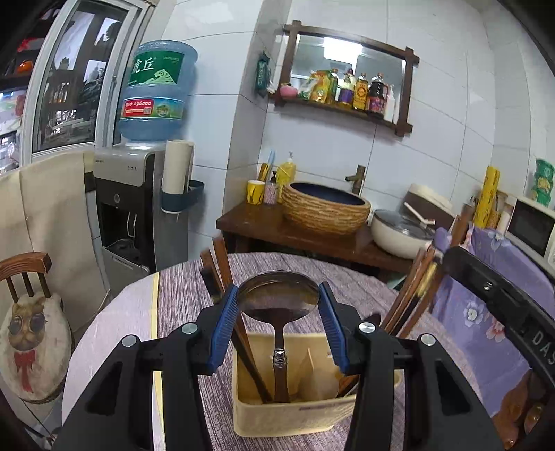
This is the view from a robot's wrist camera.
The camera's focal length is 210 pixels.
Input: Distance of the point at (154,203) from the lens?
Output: Close to 0.612 m.
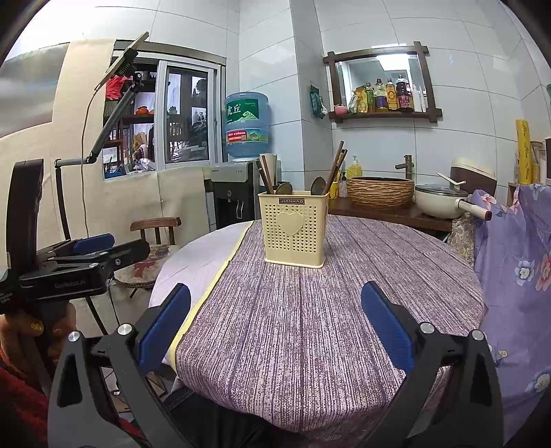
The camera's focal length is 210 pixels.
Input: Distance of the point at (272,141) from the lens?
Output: Close to 1.226 m.
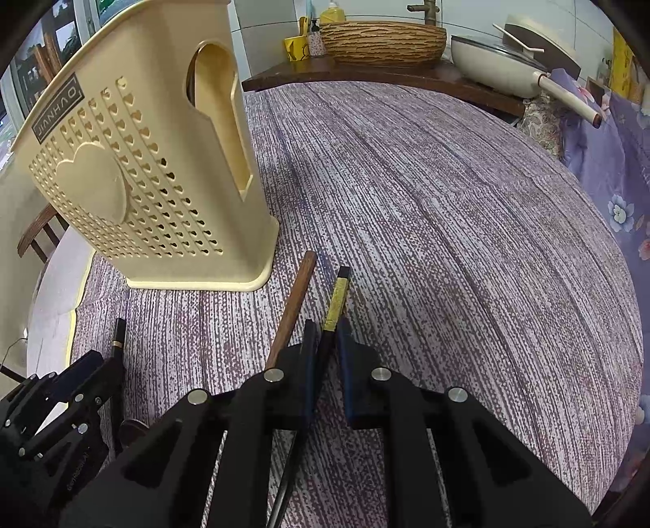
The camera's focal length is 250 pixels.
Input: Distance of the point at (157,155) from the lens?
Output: Close to 0.069 m.
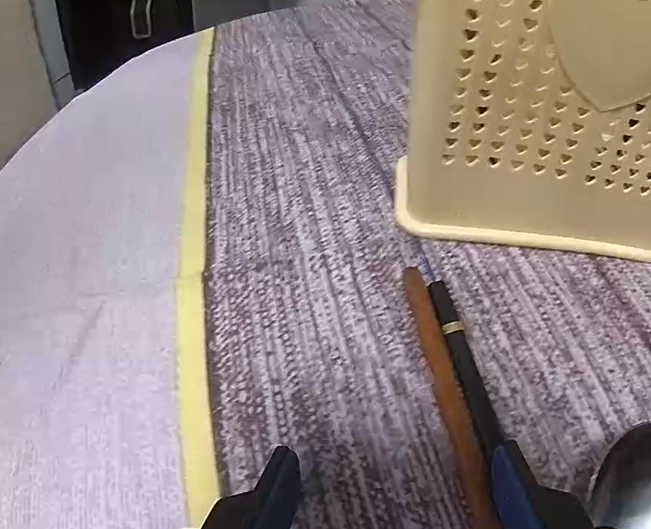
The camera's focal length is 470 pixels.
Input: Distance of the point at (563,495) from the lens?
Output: Close to 0.076 m.
